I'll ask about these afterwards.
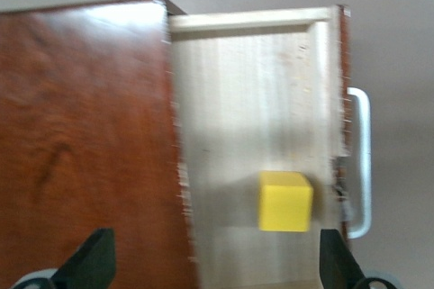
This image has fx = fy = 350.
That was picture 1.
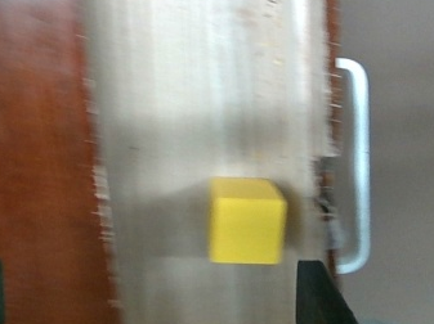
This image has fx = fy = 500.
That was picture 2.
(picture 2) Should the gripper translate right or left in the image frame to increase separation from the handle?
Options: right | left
left
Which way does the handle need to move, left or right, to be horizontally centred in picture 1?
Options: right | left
left
